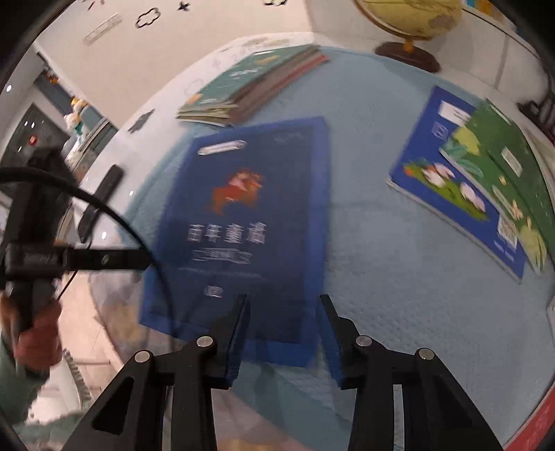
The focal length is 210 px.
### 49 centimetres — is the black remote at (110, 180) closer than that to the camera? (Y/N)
Y

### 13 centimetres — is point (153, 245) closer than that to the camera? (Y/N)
N

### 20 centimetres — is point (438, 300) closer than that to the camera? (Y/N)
Y

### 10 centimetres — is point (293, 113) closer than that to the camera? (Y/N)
N

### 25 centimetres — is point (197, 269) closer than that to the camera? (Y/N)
Y

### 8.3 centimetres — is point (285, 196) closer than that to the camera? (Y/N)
N

